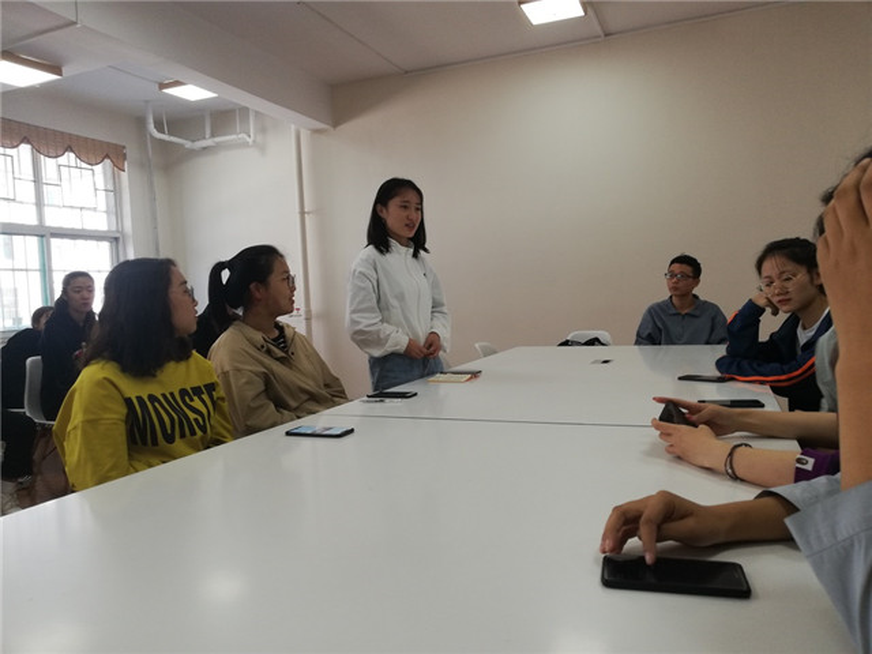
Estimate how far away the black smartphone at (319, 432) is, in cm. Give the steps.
Edges: (286, 430), (353, 433)
True span across the line of sight ~ 17.1 cm
Span in pixels = sqrt((353 - 286)**2 + (433 - 430)**2) = 67 px
Focal length ~ 680 px
Distance = focal length * true span / span in pixels = 680 * 17.1 / 67 = 173.6 cm
